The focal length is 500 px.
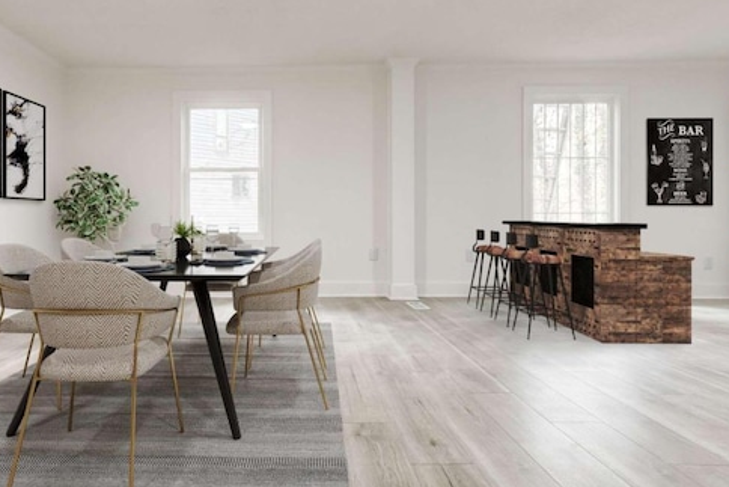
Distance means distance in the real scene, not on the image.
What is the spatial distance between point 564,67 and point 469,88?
1.24m

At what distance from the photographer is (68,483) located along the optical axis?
180 cm

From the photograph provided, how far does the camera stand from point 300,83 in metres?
6.50

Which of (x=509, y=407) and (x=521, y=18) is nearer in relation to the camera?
(x=509, y=407)

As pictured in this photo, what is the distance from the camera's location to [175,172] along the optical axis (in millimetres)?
6481

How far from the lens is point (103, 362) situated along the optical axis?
186cm

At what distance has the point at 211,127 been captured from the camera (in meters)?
6.56

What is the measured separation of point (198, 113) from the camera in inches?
258

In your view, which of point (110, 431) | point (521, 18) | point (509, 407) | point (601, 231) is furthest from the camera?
point (521, 18)

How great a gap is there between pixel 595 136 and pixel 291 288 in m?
5.69

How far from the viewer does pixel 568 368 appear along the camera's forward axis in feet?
11.3

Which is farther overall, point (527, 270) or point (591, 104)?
point (591, 104)

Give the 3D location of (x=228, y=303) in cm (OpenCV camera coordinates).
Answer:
(-165, 73, 602)

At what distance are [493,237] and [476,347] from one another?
174cm

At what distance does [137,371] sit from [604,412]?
2.26 m

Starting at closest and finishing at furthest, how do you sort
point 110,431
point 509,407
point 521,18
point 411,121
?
point 110,431 < point 509,407 < point 521,18 < point 411,121

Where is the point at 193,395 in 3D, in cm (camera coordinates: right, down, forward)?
(-96, 85, 278)

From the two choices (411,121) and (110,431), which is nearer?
(110,431)

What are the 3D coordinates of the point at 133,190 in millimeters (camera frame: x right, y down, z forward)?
(-3060, -698, 6484)

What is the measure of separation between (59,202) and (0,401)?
407 centimetres

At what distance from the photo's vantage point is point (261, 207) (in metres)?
6.57

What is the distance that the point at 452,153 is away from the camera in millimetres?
6679

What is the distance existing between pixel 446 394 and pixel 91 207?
5001mm
